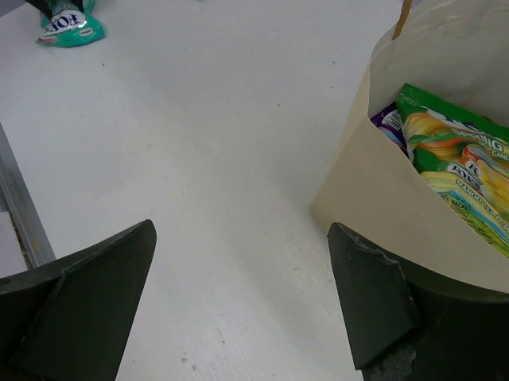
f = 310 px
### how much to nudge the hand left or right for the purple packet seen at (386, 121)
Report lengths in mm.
right 134 mm

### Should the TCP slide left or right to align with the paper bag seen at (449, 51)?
right

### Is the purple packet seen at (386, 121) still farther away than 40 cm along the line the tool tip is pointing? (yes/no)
no

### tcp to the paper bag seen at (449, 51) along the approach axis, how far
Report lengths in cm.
17.6 cm

